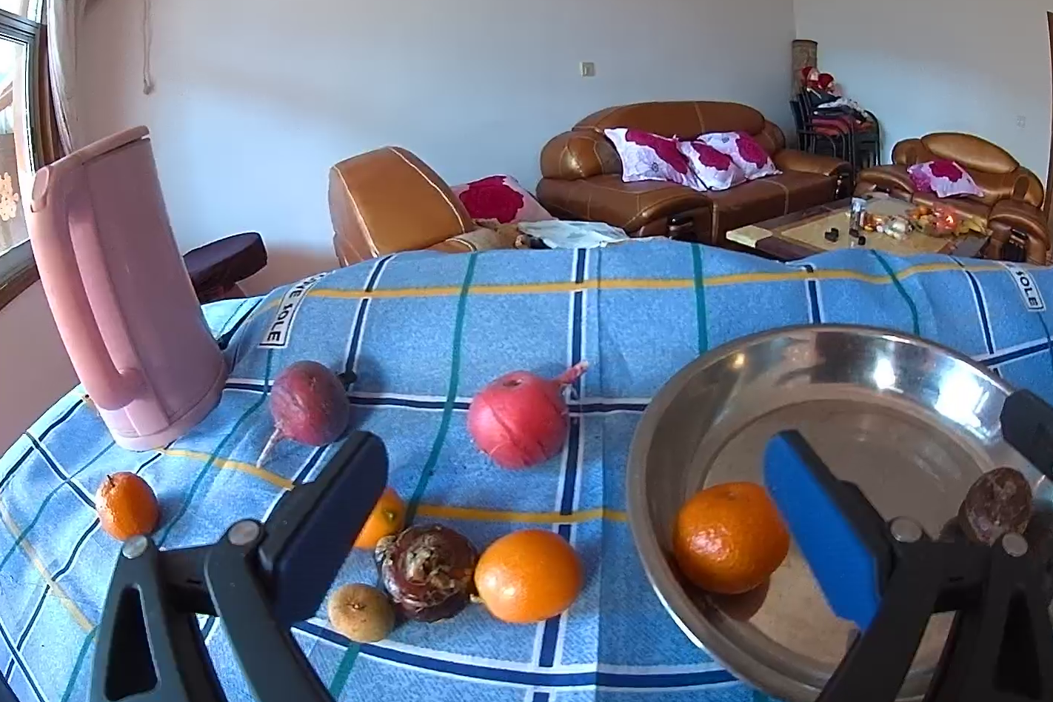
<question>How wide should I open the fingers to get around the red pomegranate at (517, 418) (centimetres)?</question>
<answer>About 5.0 centimetres</answer>
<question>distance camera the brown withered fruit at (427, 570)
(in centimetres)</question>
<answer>About 14.3 centimetres</answer>
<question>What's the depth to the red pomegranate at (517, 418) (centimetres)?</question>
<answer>About 20.3 centimetres</answer>
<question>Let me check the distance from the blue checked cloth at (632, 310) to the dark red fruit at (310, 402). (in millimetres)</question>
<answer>About 203 millimetres</answer>
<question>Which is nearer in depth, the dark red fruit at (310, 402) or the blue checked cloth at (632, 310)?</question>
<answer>The dark red fruit</answer>
